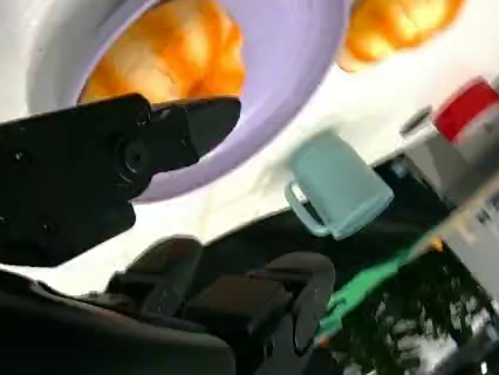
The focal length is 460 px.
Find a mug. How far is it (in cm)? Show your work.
Pixel: (344, 190)
Edge pixels: (300, 218), (361, 159)
Size in the image = √((361 − 300)² + (218 − 159)²) = 85 px
Physical size ≈ 9.1 cm
Distance from the camera = focal length × physical size ÷ size in the image = 460 × 9.1 ÷ 85 = 49.2 cm
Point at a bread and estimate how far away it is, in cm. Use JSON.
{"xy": [180, 52], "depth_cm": 23.5}
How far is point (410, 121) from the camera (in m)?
0.65
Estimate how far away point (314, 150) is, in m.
0.49
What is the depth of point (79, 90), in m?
0.21
